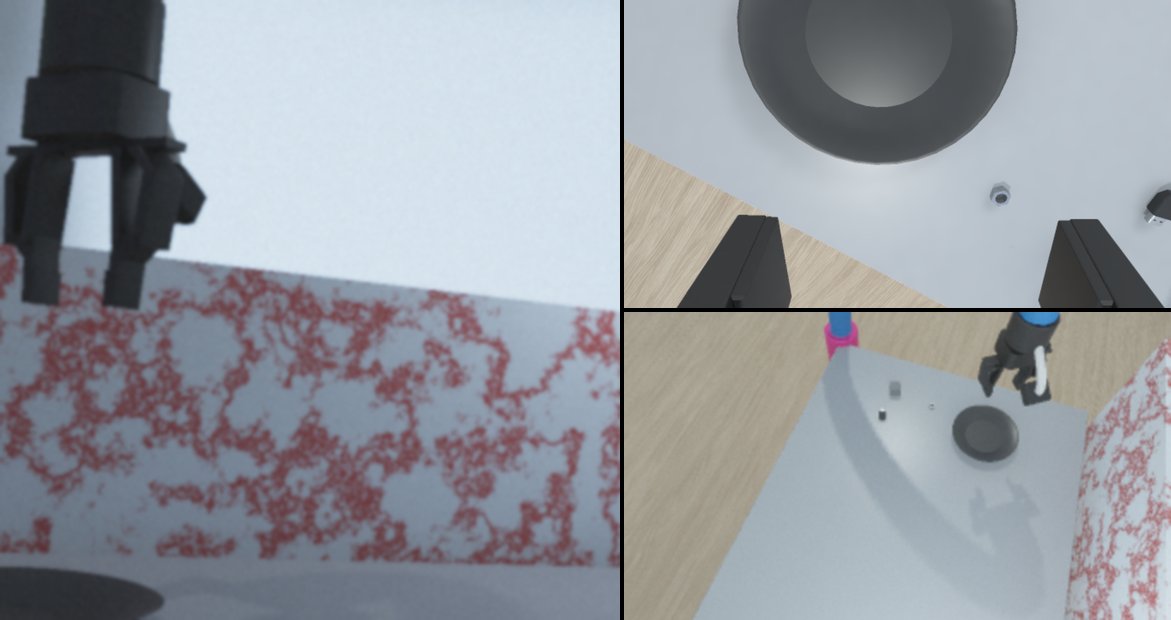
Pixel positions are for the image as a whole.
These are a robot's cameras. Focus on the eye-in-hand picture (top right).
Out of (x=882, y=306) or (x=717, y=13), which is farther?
(x=882, y=306)

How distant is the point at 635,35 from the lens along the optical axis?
0.825ft

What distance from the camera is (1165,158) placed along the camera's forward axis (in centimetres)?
29.9

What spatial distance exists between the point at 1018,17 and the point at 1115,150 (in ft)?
0.401

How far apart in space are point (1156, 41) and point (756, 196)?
0.288 m

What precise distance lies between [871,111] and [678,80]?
0.406ft

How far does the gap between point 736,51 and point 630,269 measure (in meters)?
1.261

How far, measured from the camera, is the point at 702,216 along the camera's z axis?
1.135m

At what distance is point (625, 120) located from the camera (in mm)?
280

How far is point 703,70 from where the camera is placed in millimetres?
263

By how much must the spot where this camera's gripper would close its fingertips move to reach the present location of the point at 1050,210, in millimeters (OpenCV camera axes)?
(114, 20, 232)

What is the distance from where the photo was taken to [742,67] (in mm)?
262

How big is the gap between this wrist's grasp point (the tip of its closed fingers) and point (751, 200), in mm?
252

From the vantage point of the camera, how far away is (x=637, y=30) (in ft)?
0.820

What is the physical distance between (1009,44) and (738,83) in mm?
169

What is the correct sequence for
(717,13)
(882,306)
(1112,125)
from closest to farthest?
(717,13) → (1112,125) → (882,306)

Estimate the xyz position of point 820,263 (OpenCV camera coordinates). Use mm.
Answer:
(-225, 323, 1229)

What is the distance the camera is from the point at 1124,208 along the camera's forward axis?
32.1cm

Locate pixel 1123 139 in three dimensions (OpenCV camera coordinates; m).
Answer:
(0.157, -0.010, 0.291)

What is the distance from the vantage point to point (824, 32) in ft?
0.812

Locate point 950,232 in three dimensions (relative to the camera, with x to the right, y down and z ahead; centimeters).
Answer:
(4.2, 6.3, 33.2)

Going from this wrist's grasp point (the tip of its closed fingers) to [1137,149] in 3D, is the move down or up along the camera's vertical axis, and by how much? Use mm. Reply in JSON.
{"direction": "up", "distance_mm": 26}

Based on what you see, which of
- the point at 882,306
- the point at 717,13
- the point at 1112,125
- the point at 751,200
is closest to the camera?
the point at 717,13

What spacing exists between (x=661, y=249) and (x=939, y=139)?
119.5cm

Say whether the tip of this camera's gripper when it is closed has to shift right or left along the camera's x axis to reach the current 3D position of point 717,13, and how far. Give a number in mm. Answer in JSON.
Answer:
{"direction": "left", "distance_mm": 110}

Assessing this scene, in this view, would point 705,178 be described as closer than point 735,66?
No

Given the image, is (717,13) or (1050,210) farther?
(1050,210)
